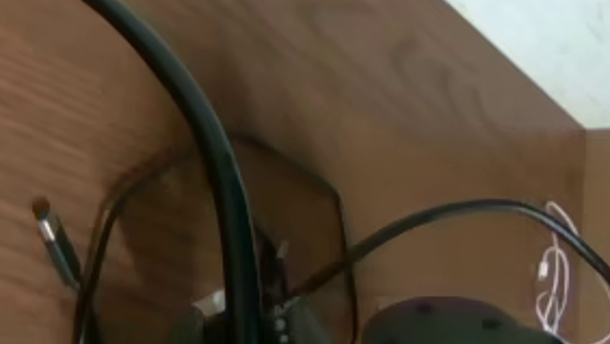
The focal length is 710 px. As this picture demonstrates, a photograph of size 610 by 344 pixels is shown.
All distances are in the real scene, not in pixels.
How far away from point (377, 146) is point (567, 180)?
19.97 inches

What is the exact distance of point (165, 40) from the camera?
419 mm

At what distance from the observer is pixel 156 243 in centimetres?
41.6

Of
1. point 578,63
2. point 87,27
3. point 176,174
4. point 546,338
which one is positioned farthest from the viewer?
point 578,63

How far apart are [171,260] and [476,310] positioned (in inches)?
8.01

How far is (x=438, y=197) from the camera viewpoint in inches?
27.65

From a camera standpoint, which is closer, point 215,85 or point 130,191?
point 130,191

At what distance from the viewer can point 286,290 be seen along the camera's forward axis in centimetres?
51.4

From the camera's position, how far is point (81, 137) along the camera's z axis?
0.37m

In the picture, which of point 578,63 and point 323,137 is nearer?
point 323,137

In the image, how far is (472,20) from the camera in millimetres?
763

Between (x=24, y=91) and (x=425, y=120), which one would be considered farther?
(x=425, y=120)

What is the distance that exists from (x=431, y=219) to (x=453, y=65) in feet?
0.54

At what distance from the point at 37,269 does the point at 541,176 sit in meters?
0.73

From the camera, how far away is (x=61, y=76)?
0.36 m

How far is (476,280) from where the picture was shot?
77.2 centimetres

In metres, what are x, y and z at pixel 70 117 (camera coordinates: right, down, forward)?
(-0.126, -0.029, 0.366)

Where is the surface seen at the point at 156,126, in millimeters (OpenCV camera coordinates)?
(-89, -27, 414)

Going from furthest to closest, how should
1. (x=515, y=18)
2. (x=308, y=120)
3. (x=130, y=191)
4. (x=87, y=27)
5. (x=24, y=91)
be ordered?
(x=515, y=18), (x=308, y=120), (x=130, y=191), (x=87, y=27), (x=24, y=91)

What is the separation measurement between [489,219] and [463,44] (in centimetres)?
19.5

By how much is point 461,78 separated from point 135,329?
1.552 feet

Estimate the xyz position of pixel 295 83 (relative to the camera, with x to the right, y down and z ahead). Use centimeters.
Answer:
(-0.8, -6.7, 52.1)

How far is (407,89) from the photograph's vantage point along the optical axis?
0.66m
